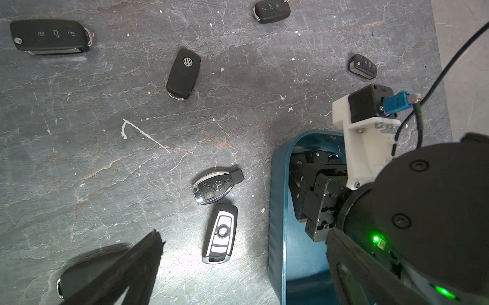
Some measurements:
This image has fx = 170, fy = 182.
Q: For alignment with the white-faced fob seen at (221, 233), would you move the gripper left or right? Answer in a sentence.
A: For the white-faced fob seen at (221, 233), it's left.
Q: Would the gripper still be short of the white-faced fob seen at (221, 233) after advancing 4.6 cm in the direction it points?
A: Yes.
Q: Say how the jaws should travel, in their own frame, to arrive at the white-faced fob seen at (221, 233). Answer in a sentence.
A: Shift 3.1 cm left, 11.5 cm down and 9.4 cm forward.
